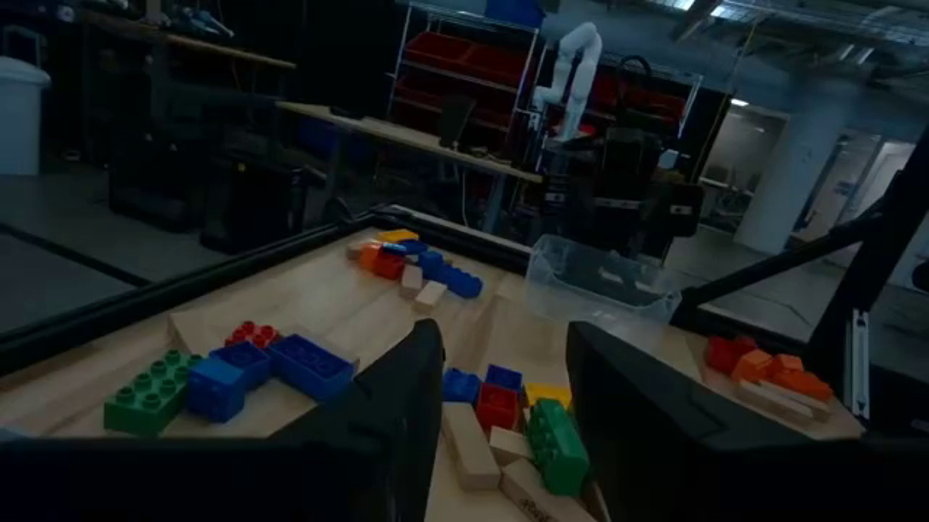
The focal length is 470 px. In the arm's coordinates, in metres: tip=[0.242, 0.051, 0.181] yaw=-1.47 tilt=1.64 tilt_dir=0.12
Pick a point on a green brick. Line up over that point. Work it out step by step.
Green brick: pixel (142, 406)
Going straight down, the gripper lands: below the image
Offset right in the image ≈ -0.175 m
Offset up in the image ≈ 0.152 m
Image right, in the arm's axes = (cos(yaw), sin(yaw)) = (cos(-1.47), sin(-1.47)) = (0.101, -0.995)
Image up, in the arm's axes = (-sin(yaw), cos(yaw)) = (0.995, 0.101)
Move = offset right * image right + offset up * image up = -0.175 * (0.101, -0.995) + 0.152 * (0.995, 0.101) = (0.134, 0.189) m
New position = tip + move = (0.242, 0.051) + (0.134, 0.189) = (0.376, 0.240) m
Length of the move = sqrt(0.134^2 + 0.189^2) = 0.232 m
Lined up before moving (within 0.02 m)? 0.232 >= 0.02, so no
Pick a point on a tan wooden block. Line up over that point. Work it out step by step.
Tan wooden block: pixel (475, 464)
Going straight down, the gripper lands: below the image
Offset right in the image ≈ 0.038 m
Offset up in the image ≈ 0.171 m
Image right, in the arm's axes = (cos(yaw), sin(yaw)) = (cos(-1.47), sin(-1.47)) = (0.101, -0.995)
Image up, in the arm's axes = (-sin(yaw), cos(yaw)) = (0.995, 0.101)
Move = offset right * image right + offset up * image up = 0.038 * (0.101, -0.995) + 0.171 * (0.995, 0.101) = (0.174, -0.021) m
New position = tip + move = (0.242, 0.051) + (0.174, -0.021) = (0.416, 0.030) m
Length of the move = sqrt(0.174^2 + (-0.021)^2) = 0.175 m
Lined up before moving (within 0.02 m)? 0.175 >= 0.02, so no
